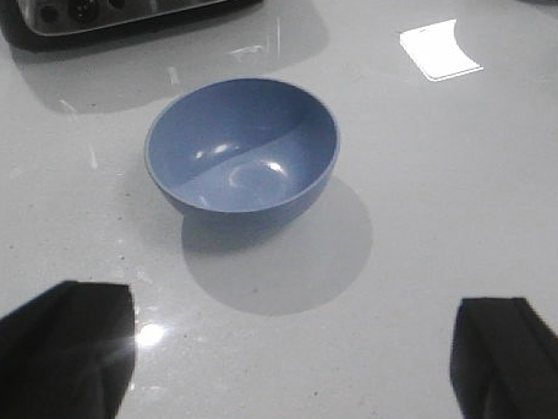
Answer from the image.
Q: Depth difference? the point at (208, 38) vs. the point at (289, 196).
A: 14.8 cm
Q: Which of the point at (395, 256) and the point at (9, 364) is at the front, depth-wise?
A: the point at (9, 364)
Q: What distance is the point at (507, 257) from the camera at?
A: 40.4 cm
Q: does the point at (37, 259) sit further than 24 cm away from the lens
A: yes
